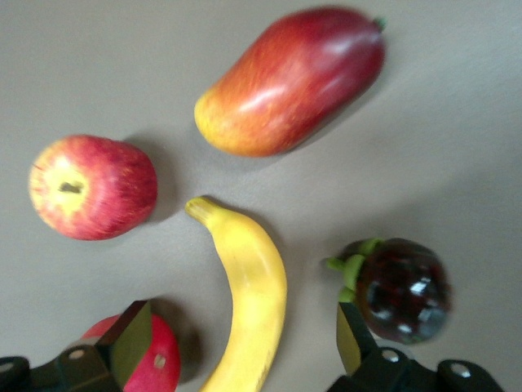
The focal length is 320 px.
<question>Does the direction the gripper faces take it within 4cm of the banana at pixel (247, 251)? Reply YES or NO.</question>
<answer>YES.</answer>
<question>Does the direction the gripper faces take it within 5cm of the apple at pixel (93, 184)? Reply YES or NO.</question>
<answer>NO.</answer>
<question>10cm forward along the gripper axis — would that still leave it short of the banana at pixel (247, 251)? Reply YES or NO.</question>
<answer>NO.</answer>
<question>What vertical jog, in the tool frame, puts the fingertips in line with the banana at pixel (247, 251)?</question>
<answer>Up: 0.024m.</answer>
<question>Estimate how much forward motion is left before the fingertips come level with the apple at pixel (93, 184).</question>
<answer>0.030m.</answer>
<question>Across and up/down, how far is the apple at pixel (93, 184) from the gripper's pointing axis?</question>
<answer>Left: 0.092m and up: 0.069m.</answer>
